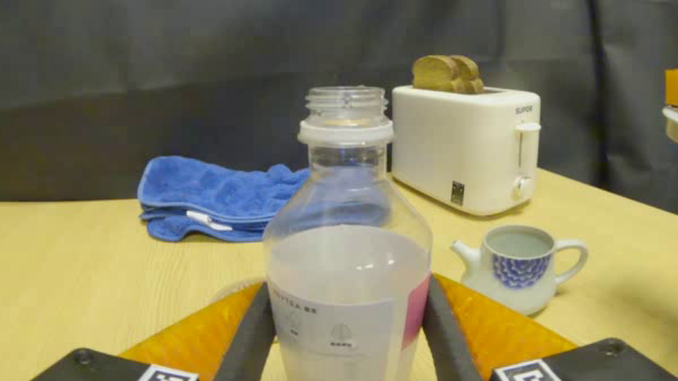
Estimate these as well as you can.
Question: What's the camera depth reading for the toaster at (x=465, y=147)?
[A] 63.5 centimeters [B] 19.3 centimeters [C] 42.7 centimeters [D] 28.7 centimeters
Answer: [C]

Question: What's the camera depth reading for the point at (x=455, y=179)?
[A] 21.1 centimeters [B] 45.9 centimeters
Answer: [B]

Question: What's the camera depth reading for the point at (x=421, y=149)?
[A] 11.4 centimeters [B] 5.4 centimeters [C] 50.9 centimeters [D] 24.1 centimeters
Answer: [C]

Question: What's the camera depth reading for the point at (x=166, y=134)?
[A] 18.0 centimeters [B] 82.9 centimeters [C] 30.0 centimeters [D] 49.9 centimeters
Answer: [D]

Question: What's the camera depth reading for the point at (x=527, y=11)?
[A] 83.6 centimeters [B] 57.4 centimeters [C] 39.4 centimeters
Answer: [B]

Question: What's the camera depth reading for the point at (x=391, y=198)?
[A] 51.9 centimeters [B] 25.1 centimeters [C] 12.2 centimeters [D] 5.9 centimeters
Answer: [C]

